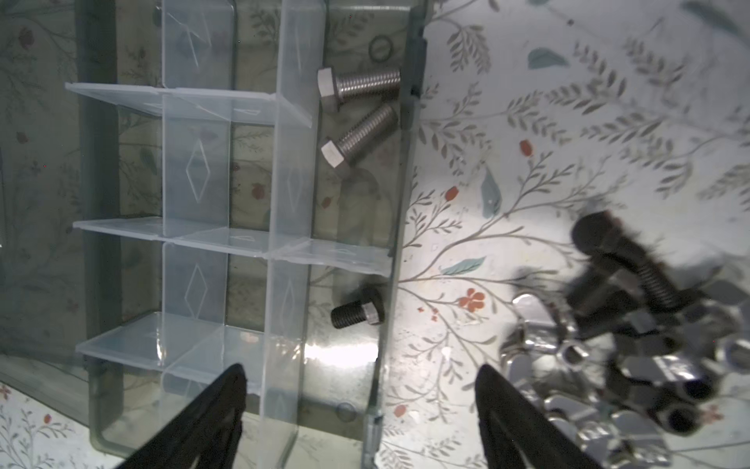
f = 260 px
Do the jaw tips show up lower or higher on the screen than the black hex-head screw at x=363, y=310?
In the shot, the jaw tips appear lower than the black hex-head screw at x=363, y=310.

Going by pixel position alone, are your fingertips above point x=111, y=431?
Yes.

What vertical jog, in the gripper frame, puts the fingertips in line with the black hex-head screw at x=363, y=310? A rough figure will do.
The up/down offset of the black hex-head screw at x=363, y=310 from the tool axis, in the gripper frame, is 3 cm down.

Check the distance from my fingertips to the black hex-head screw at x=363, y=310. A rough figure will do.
From the fingertips, the distance to the black hex-head screw at x=363, y=310 comes to 7 cm.

